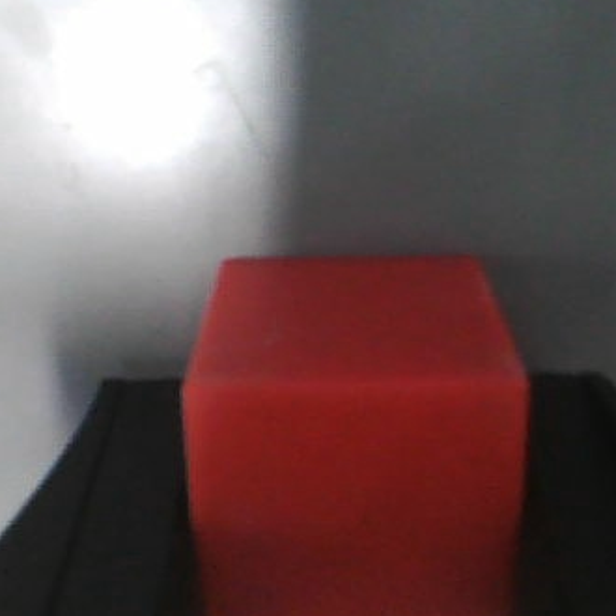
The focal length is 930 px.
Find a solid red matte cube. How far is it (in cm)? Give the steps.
Pixel: (357, 391)
Endpoints: (190, 463), (524, 459)
Span in pixels = √((524 − 190)² + (463 − 459)²) = 334 px
Physical span ≈ 3.3 cm
Depth = focal length × physical span / span in pixels = 930 × 3.3 / 334 = 9.2 cm
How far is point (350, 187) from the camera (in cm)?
12.3
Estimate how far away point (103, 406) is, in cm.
10.8
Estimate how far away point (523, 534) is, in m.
0.096
